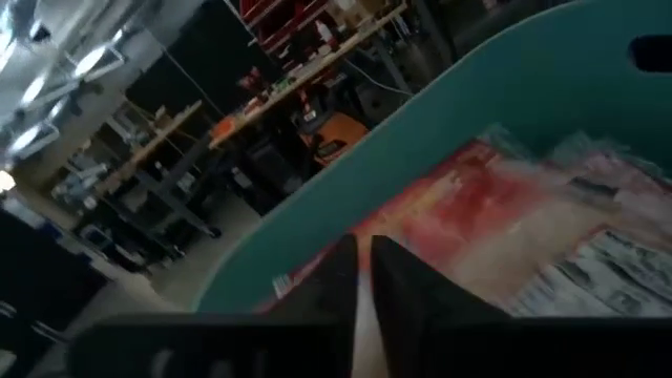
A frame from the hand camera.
What distance separates point x=442, y=100 from the camera (centimetres)?
20.7 centimetres.
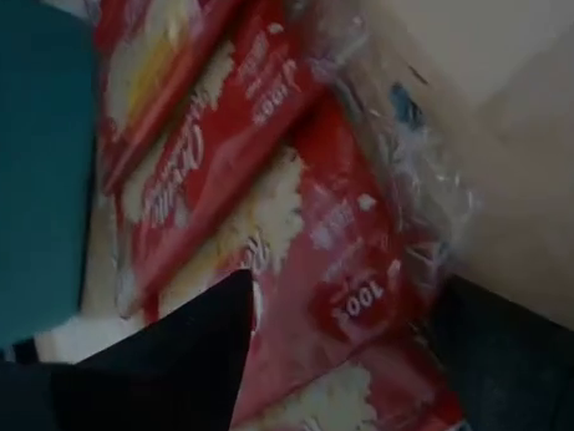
What distance separates point x=519, y=328 from the camera (centimetres)?
6.8 centimetres.
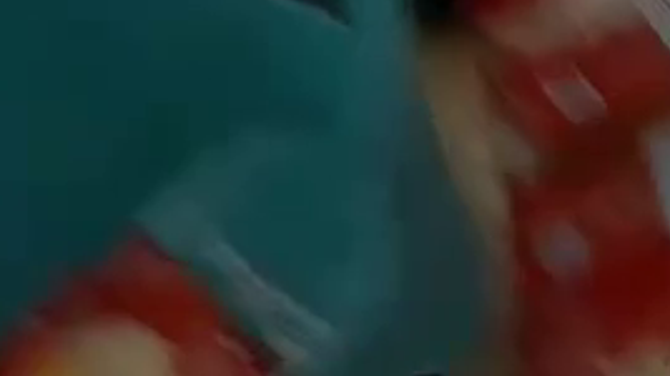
What distance separates point x=553, y=43 from the camera (centimetres)?
27.3 centimetres.
